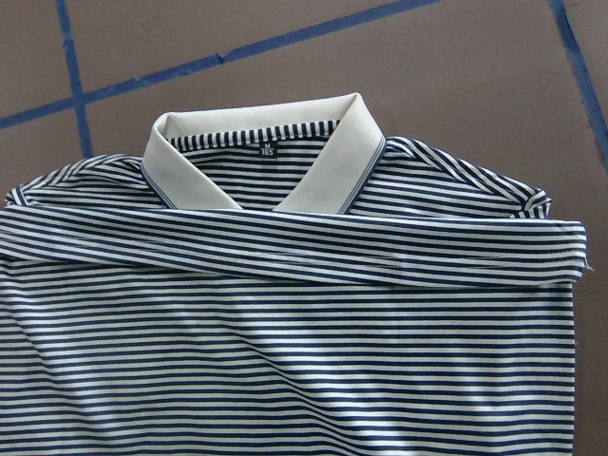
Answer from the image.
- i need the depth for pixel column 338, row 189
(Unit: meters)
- 0.332 m
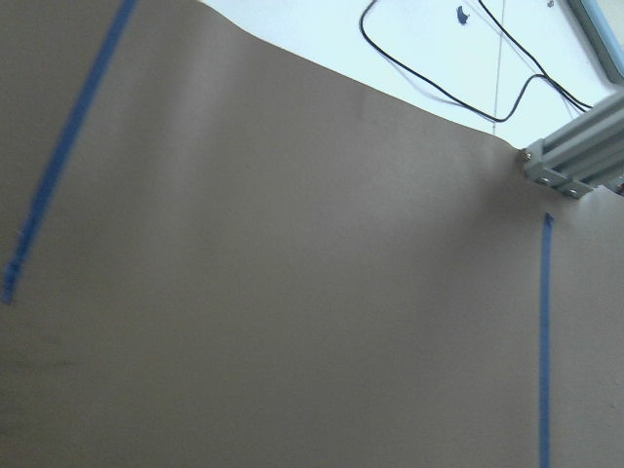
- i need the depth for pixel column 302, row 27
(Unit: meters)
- 0.534 m
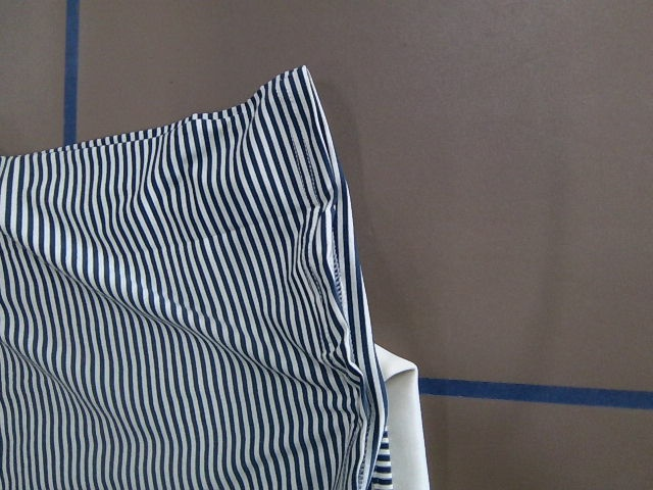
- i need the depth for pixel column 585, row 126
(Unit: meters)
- 0.264 m
